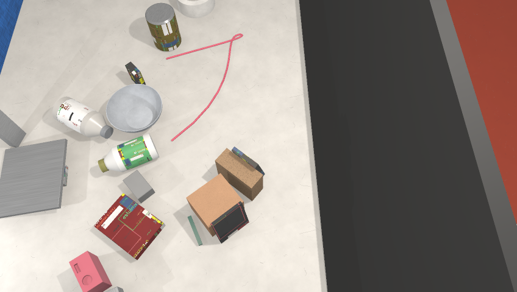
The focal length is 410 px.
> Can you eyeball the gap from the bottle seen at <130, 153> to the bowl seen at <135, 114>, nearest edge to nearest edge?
1.1 cm.
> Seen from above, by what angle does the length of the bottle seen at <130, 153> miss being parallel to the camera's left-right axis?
25 degrees.
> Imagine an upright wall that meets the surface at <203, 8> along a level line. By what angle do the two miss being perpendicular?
90 degrees.
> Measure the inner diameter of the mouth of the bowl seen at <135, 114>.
13.0 cm.
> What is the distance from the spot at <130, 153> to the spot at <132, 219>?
14.6 cm.
